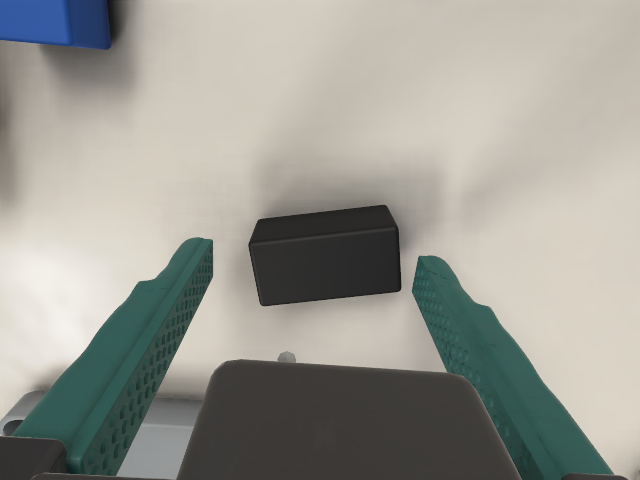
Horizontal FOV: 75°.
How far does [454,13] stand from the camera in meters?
0.161

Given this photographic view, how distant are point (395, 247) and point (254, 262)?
5.6cm

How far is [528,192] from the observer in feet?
0.618

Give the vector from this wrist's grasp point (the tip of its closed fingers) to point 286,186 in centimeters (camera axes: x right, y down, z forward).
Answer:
(-1.3, -3.4, 1.8)

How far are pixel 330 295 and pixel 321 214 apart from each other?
1.44 inches

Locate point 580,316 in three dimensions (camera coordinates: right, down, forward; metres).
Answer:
(0.133, 0.039, 0.213)

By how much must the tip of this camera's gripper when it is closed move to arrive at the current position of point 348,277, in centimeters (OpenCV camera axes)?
(1.4, 0.5, 0.2)

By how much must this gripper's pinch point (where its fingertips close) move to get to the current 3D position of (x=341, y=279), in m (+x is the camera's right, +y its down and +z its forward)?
(0.011, 0.006, 0.002)

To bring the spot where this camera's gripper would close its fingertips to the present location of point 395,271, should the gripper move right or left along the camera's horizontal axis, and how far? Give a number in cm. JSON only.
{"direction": "right", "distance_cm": 3.3}

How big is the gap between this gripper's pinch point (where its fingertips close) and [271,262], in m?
0.018

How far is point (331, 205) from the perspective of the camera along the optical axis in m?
0.190

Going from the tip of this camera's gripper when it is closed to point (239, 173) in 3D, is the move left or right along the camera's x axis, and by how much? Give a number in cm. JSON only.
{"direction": "left", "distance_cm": 3.4}

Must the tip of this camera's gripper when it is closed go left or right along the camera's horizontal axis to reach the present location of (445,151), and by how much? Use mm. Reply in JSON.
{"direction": "right", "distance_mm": 56}

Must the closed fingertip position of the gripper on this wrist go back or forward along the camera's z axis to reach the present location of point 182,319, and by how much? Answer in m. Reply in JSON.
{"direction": "back", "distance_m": 0.042}

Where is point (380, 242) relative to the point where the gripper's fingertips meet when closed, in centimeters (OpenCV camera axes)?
(2.6, -0.9, -0.4)

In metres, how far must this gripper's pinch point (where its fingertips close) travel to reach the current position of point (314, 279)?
0.006

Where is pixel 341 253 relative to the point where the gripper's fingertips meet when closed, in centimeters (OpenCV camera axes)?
(1.0, -0.5, -0.2)

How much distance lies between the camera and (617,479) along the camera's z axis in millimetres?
74

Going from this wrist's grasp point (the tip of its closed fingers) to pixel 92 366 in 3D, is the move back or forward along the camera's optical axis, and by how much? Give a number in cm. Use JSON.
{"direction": "back", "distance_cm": 7.8}

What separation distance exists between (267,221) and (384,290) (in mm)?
59
